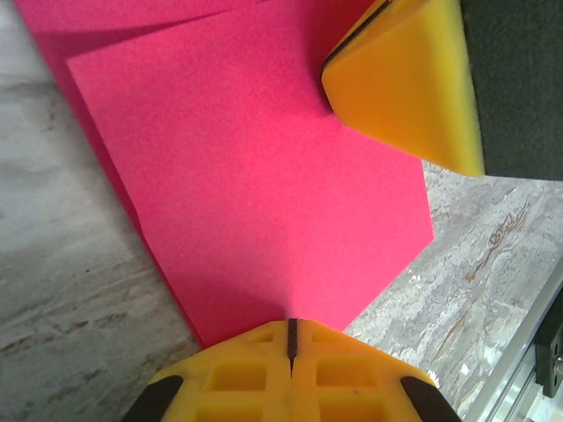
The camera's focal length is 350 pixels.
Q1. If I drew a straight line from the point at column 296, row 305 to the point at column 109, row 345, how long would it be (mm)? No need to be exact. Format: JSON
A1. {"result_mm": 46}

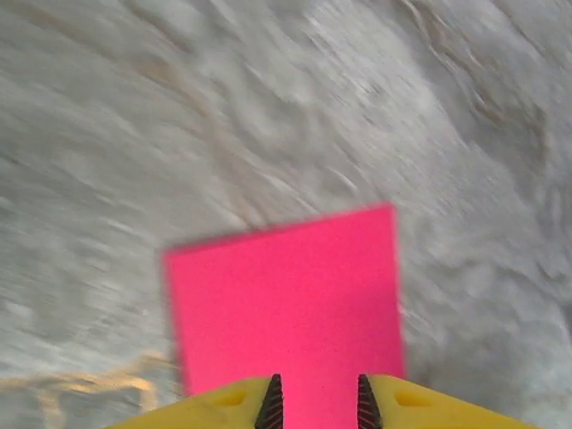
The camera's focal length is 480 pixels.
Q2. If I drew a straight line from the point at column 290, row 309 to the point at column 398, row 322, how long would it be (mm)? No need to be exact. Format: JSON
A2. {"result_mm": 57}

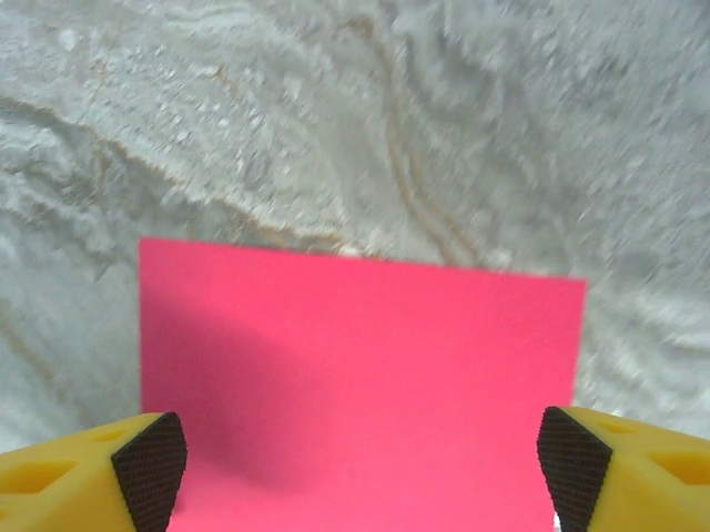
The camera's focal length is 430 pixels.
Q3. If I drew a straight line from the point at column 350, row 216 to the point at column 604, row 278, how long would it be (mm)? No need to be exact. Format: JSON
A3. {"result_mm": 90}

